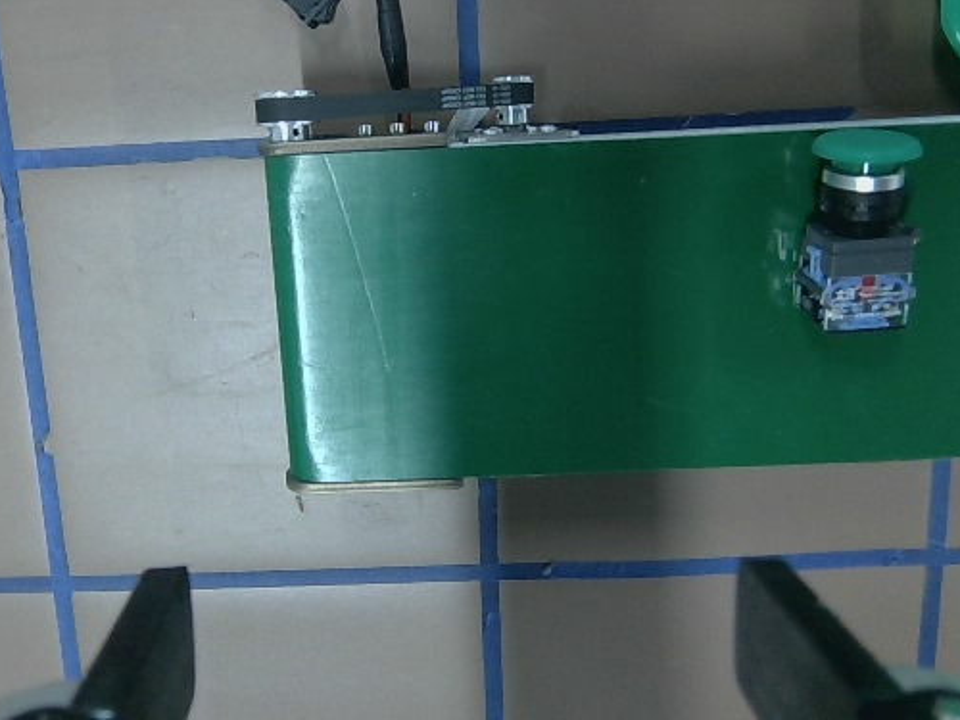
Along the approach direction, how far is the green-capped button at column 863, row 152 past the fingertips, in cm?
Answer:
20.7 centimetres
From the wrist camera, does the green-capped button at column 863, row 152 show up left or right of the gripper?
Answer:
right
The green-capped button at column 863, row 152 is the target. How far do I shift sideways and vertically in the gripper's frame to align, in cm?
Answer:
17.6 centimetres right / 7.9 centimetres up
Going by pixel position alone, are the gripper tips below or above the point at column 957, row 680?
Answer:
above
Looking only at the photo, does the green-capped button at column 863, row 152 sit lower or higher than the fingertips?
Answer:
higher
